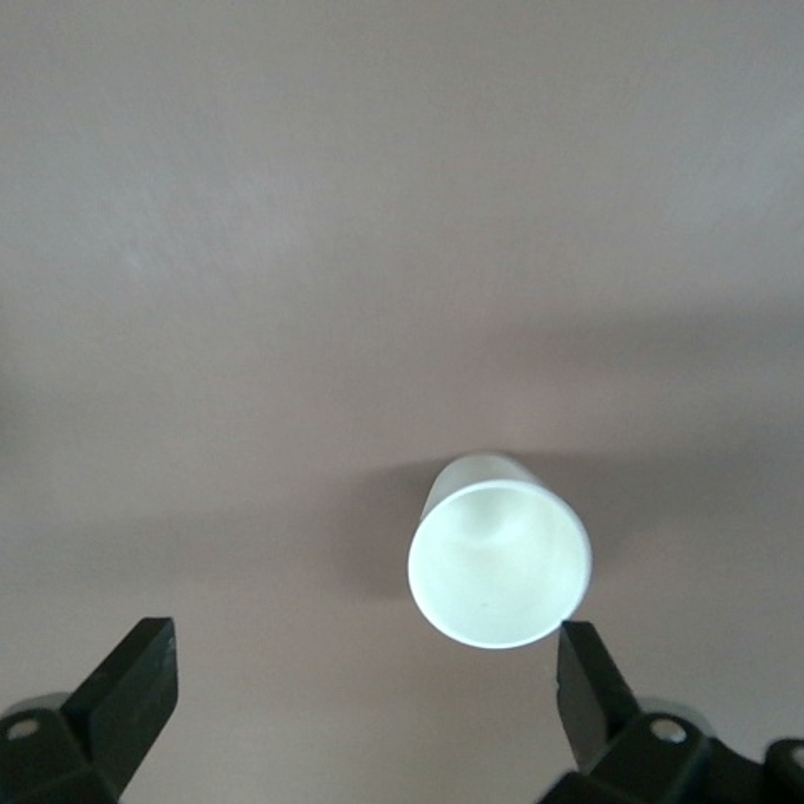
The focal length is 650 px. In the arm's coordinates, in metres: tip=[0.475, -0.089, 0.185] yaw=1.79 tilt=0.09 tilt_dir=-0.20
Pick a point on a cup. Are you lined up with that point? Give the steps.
Cup: at (499, 551)
Where the gripper would land: (401, 463)
Error right in the picture ≈ 0.052 m
Error up in the picture ≈ -0.046 m
Picture right, in the arm's axes = (cos(yaw), sin(yaw)) = (cos(1.79), sin(1.79)) = (-0.217, 0.976)
Picture up, in the arm's axes = (-sin(yaw), cos(yaw)) = (-0.976, -0.217)
Move = error right × picture right + error up × picture up = 0.052 × (-0.217, 0.976) + (-0.046) × (-0.976, -0.217) = (0.034, 0.061) m
Target = tip + move = (0.475, -0.089) + (0.034, 0.061) = (0.509, -0.028) m
Distance to move = √(0.034² + 0.061²) = 0.070 m
Lined up (within 0.02 m)? 0.070 ≥ 0.02, so no
